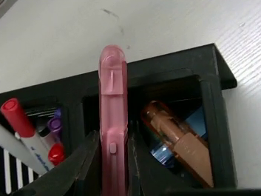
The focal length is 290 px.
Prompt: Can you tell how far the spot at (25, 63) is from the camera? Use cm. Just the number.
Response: 39.0

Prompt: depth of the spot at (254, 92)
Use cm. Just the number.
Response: 26.6

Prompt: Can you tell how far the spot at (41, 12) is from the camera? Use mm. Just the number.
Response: 387

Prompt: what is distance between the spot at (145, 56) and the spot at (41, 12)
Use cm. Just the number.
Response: 16.6

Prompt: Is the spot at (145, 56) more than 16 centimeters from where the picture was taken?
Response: yes

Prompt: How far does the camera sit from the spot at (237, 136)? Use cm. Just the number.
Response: 26.8

